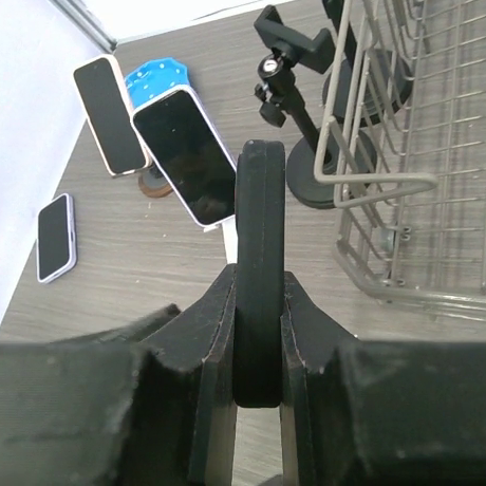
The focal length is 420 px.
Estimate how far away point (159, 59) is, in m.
0.761
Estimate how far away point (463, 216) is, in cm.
41.0
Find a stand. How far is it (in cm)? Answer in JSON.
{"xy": [290, 47], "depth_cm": 35.0}
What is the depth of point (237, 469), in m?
0.412
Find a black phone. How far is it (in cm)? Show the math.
Position in the image: (99, 79)
Endpoints: (91, 60), (131, 173)
Size in the image = sqrt((131 - 91)^2 + (173 - 60)^2) = 120 px
Real size: about 14.9 cm
Distance from the camera = focal length * real size / size in the image = 420 * 14.9 / 120 = 52.1 cm
